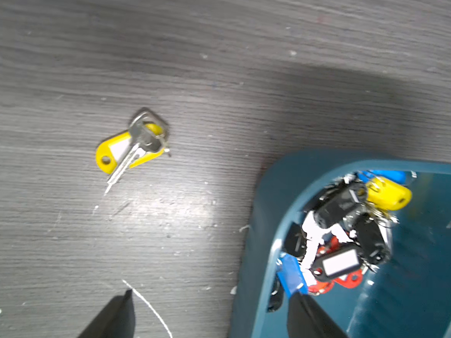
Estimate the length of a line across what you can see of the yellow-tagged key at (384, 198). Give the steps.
Real span ≈ 2.4 cm
Edges: (380, 208), (392, 181)
Span in pixels = √((392 − 380)² + (208 − 181)²) = 30 px
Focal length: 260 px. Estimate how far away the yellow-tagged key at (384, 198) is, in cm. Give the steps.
Depth = focal length × real span / span in pixels = 260 × 2.4 / 30 = 20.8 cm
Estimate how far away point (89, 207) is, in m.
0.183
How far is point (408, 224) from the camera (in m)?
0.224
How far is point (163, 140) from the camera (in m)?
0.173
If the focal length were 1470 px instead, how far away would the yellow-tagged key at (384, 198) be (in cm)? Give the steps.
Depth = focal length × real span / span in pixels = 1470 × 2.4 / 30 = 117.6 cm
